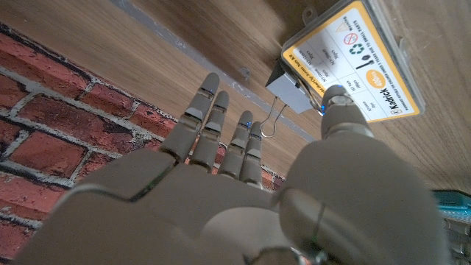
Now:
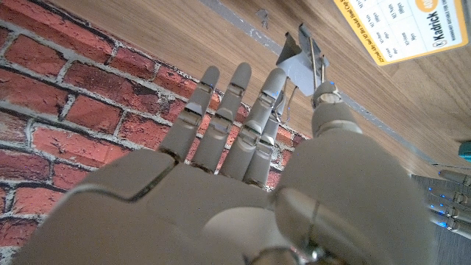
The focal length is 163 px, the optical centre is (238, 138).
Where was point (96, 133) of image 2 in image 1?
[46, 177]
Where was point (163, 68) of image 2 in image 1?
[142, 107]
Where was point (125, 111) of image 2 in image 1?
[90, 151]
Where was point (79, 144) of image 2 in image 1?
[20, 190]
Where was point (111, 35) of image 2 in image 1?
[88, 72]
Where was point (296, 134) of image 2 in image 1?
[276, 176]
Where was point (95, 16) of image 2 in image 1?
[73, 53]
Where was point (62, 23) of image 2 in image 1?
[33, 56]
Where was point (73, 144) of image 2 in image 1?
[11, 191]
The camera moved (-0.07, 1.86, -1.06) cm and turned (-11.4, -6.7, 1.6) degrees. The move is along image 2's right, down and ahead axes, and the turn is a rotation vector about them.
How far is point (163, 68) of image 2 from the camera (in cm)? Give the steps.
Match in image 1: (142, 107)
Lens distortion: small, but non-square pixels can throw off triangulation
Depth by eye: about 42.8 cm
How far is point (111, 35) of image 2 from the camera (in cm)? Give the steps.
Match in image 1: (88, 72)
Lens distortion: small, but non-square pixels can throw off triangulation
Depth by eye: about 37.9 cm
